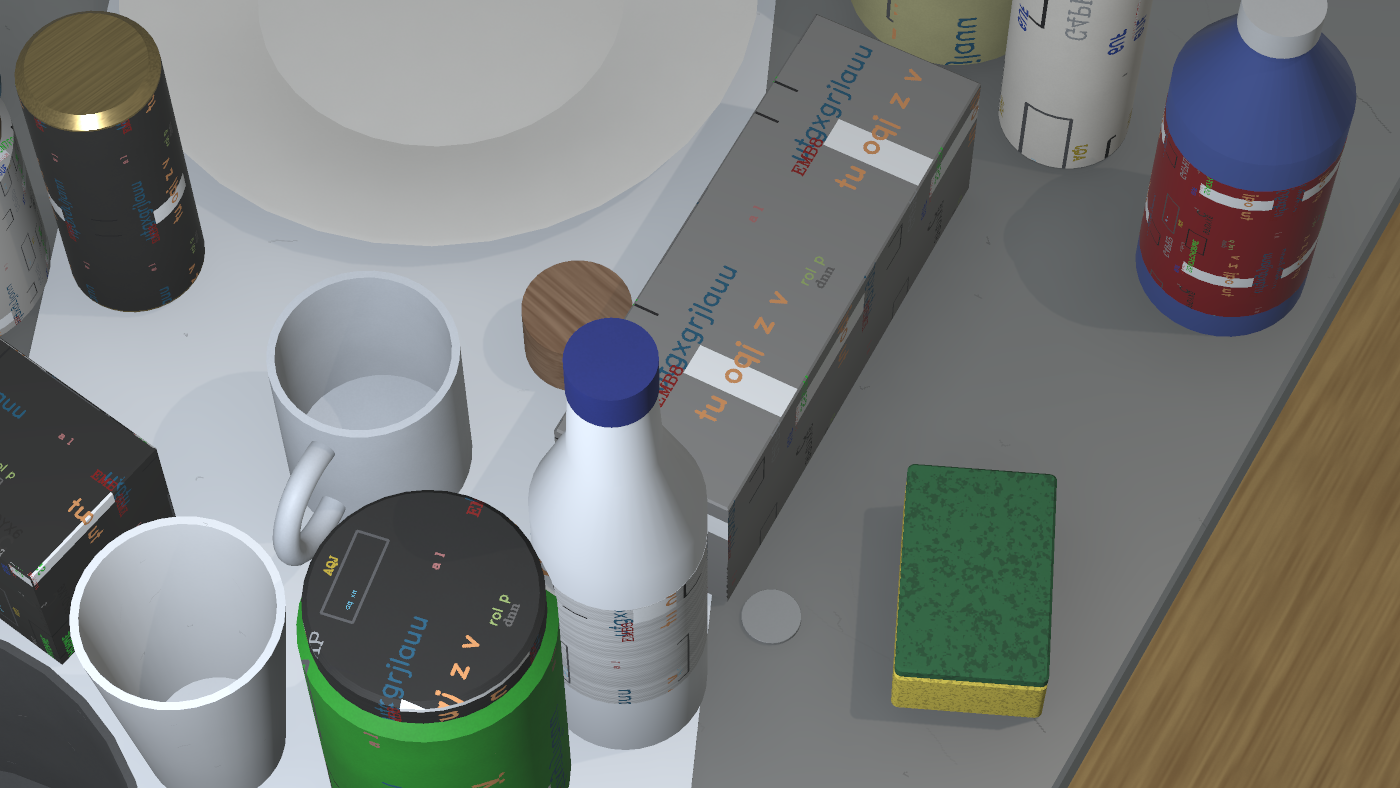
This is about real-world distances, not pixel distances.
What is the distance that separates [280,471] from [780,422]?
20.4 centimetres

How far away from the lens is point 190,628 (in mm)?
1239

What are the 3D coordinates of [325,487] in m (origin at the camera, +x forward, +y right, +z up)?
(1.277, -0.139, -0.035)

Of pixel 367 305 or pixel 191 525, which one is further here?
pixel 367 305

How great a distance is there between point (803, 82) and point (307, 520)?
9.90 inches

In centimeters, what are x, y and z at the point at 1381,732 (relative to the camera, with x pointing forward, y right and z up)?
(203.5, 40.2, -20.0)

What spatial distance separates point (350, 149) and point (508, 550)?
0.30 metres

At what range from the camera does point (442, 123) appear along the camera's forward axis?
1.39 meters

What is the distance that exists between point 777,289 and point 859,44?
0.12 metres

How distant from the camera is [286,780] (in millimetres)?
1252

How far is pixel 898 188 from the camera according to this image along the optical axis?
1290mm

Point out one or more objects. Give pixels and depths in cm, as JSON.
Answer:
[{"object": "mug", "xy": [364, 381], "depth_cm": 133.0}, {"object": "coin", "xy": [771, 617], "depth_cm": 128.3}]

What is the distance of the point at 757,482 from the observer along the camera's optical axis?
124.7 centimetres

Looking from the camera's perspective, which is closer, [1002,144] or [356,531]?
[356,531]

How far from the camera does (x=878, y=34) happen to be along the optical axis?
4.615 ft

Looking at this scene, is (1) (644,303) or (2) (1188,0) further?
(2) (1188,0)

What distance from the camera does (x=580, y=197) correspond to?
1.36 m

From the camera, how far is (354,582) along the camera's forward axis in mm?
1129
